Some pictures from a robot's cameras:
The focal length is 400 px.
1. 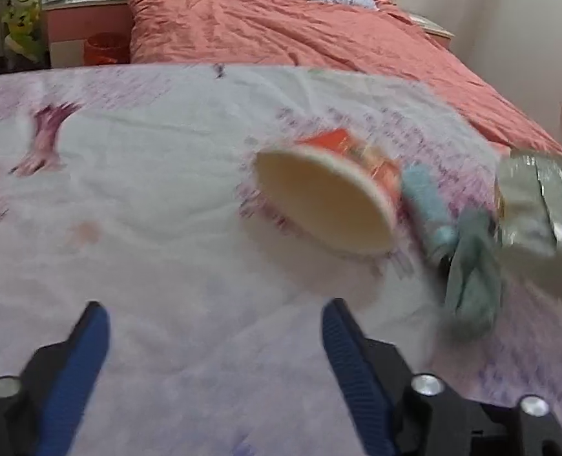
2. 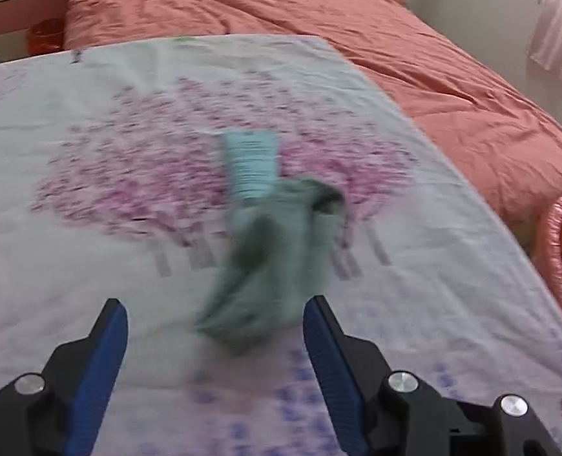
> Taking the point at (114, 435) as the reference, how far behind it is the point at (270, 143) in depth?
About 122 mm.
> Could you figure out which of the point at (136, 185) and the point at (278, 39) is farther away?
Probably the point at (278, 39).
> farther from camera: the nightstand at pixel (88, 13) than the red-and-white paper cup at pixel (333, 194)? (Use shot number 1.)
Yes.
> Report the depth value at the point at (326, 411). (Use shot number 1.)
About 157 mm from the camera.
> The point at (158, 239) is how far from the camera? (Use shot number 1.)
The point at (158, 239) sits about 204 mm away.
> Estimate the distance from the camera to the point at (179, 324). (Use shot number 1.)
It's roughly 171 mm from the lens.
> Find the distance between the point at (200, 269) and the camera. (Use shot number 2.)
I'd estimate 192 mm.
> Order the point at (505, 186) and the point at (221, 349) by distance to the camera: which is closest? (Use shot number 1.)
The point at (221, 349) is closest.
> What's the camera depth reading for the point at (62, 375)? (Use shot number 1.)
That's 73 mm.
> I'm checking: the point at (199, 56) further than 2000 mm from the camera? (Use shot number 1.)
No.
